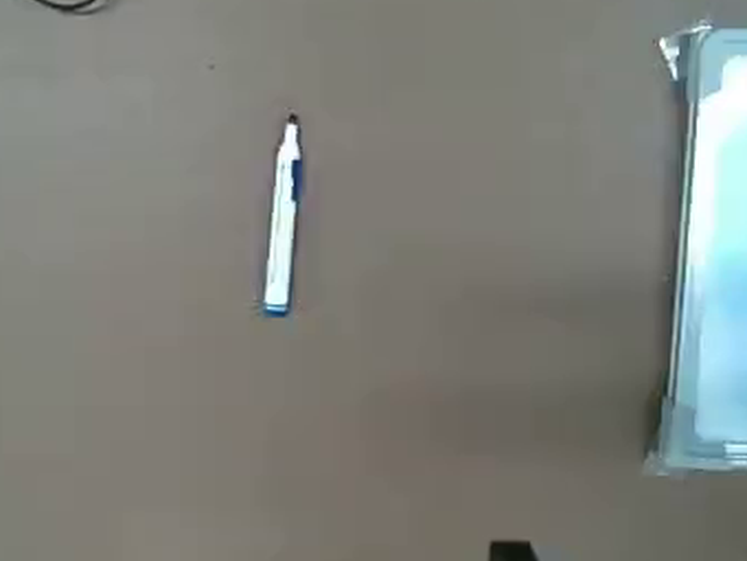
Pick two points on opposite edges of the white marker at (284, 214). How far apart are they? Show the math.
True span ~ 13.5 cm
Opposite edges: (275, 315), (294, 116)
Span in the image = sqrt((294 - 275)**2 + (315 - 116)**2) = 200 px
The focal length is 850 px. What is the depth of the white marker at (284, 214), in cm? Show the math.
Distance from the camera = focal length * true span / span in the image = 850 * 13.5 / 200 = 57.4 cm
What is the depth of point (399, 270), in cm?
58.7
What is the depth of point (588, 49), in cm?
56.7
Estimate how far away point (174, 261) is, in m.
0.59
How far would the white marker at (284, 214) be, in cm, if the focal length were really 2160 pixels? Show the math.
Distance from the camera = focal length * true span / span in the image = 2160 * 13.5 / 200 = 145.8 cm
